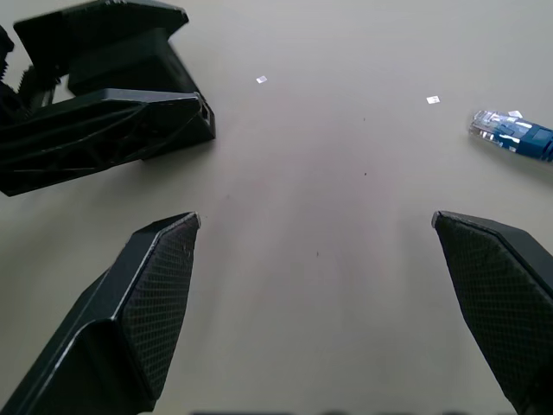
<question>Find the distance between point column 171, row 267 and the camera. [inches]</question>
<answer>about 3.1 inches</answer>
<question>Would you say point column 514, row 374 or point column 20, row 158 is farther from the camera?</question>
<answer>point column 20, row 158</answer>
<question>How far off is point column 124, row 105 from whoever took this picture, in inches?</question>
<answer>about 4.6 inches</answer>
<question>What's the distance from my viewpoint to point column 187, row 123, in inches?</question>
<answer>about 5.5 inches</answer>
